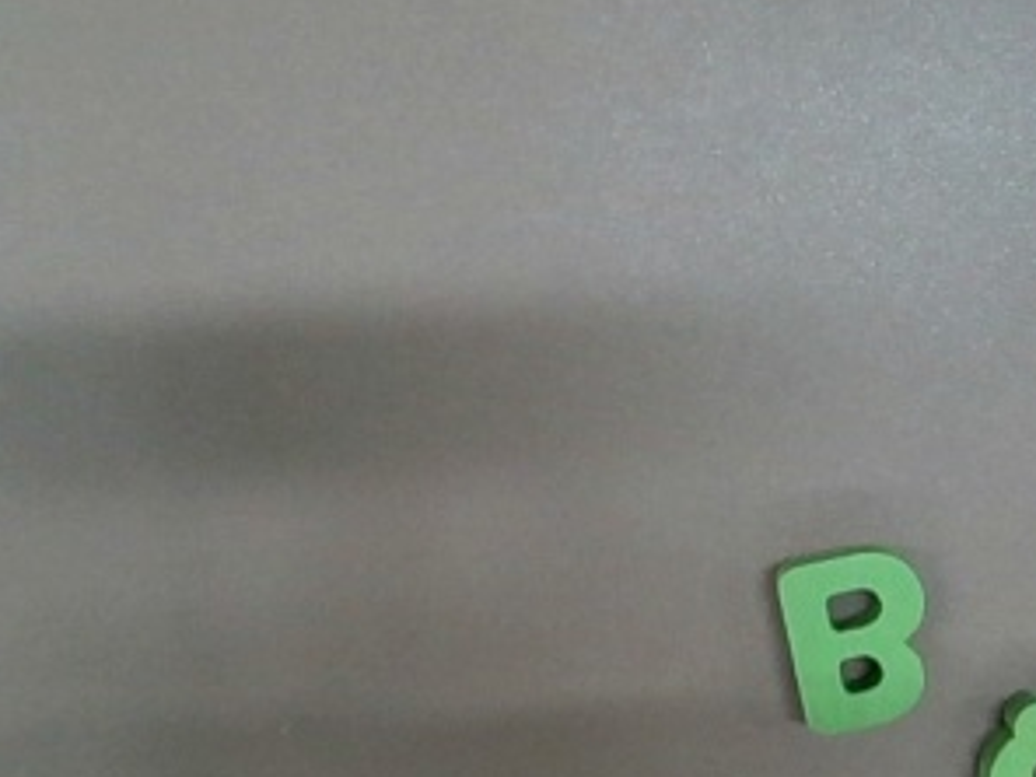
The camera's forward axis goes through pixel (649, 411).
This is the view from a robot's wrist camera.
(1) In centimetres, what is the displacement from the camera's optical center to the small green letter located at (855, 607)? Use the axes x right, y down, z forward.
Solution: 3.8, 3.5, 24.4
